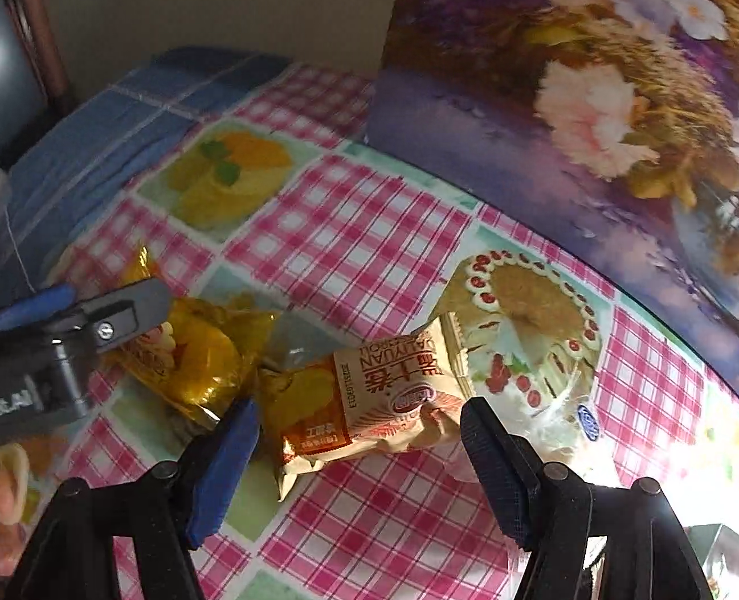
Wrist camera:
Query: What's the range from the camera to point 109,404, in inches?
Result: 6 inches or so.
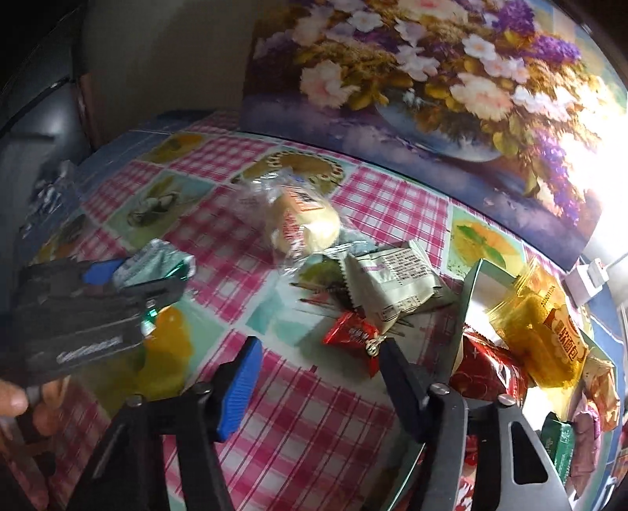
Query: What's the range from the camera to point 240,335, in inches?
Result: 6 inches or so.
